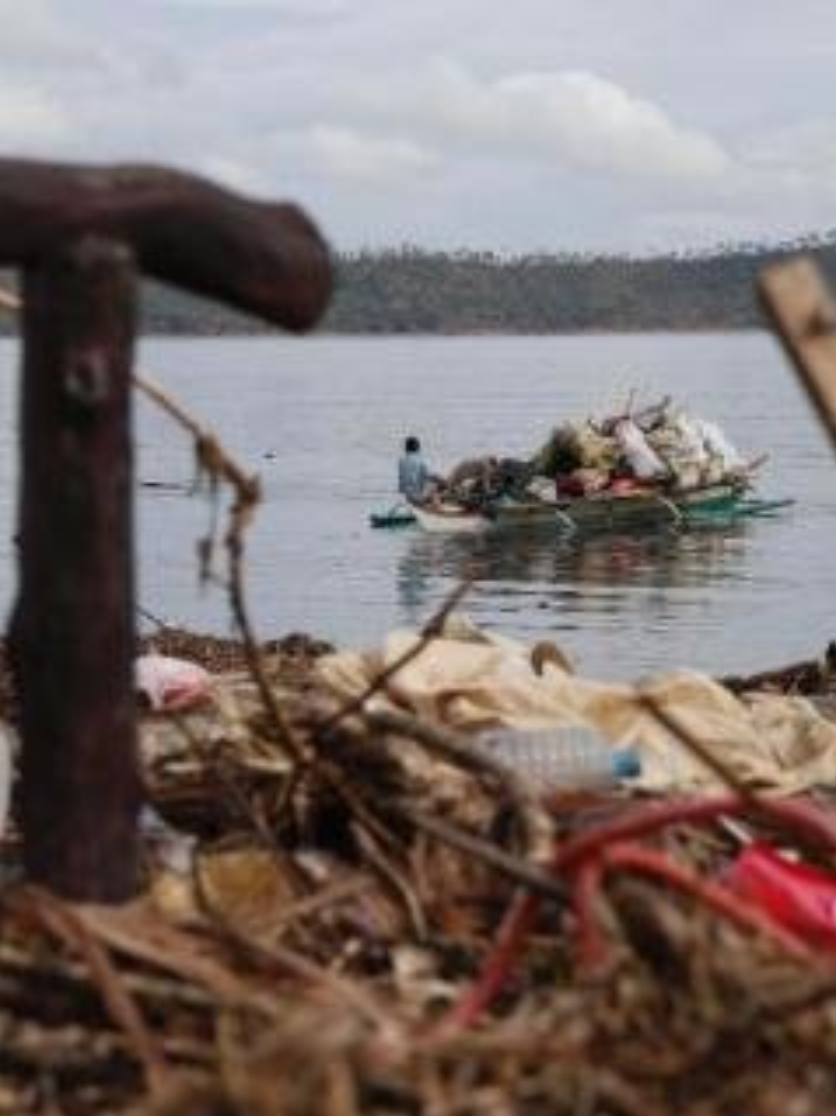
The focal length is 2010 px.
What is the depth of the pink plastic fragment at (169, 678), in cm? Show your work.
Endpoints: (135, 682), (213, 682)
True size ≈ 36.4 cm
Size in the image = 213 - 135 = 78 px
Depth = focal length * true size / size in the image = 2010 * 36.4 / 78 = 938.0 cm
